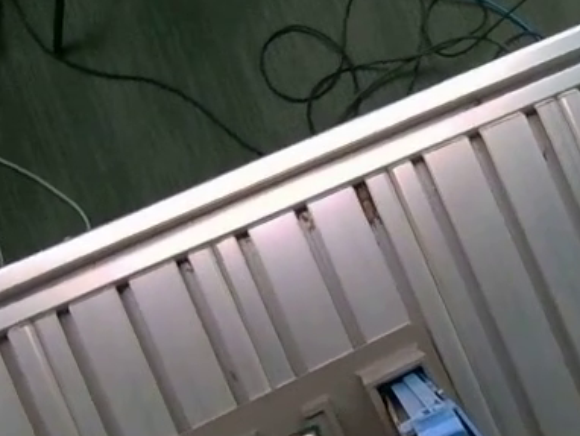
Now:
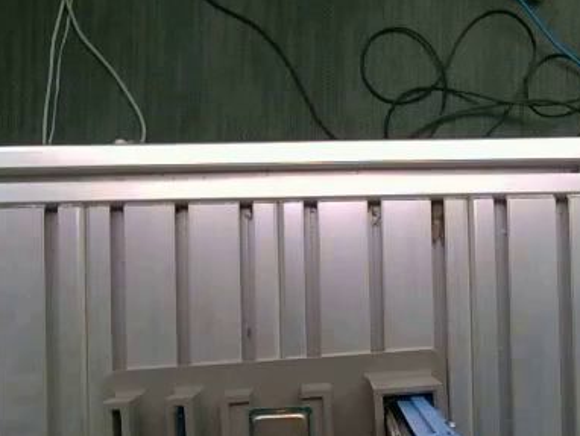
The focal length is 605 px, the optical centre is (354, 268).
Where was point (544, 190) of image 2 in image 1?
[454, 134]
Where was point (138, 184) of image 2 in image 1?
[75, 280]
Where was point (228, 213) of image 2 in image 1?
[168, 274]
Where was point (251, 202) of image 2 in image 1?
[186, 255]
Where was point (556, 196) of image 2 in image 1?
[468, 135]
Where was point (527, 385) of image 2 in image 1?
[511, 321]
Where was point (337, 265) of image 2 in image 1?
[289, 278]
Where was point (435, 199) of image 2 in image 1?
[356, 183]
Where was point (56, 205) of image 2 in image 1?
[5, 332]
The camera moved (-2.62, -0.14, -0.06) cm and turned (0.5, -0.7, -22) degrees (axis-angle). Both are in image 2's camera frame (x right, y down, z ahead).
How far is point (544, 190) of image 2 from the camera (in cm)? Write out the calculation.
Match in image 1: (454, 134)
Lens distortion: small
Corrected for the turn = (454, 134) rotated by (-0.5, 0.7, 22) degrees = (503, 188)
Shift in x = 503 − 544 = -41 px
Pixels from centre = 503 − 354 = 149 px
Depth = (focal length × move right − pixels from centre × move ahead) ÷ shift = (605 × (-2.62) − 149 × (-0.06)) ÷ (-41) = (-1585.1 − (-8.94)) ÷ (-41) = -1576.16 ÷ (-41) = 38.4 cm
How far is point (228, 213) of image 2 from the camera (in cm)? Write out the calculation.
Match in image 1: (168, 274)
Lens distortion: small
Corrected for the turn = (168, 274) rotated by (-0.5, 0.7, 22) degrees = (186, 211)
Shift in x = 186 − 228 = -42 px
Pixels from centre = 186 − 354 = -168 px
Depth = (focal length × move right − pixels from centre × move ahead) ÷ shift = (605 × (-2.62) − (-168) × (-0.06)) ÷ (-42) = (-1585.1 − 10.08) ÷ (-42) = -1595.18 ÷ (-42) = 38.0 cm
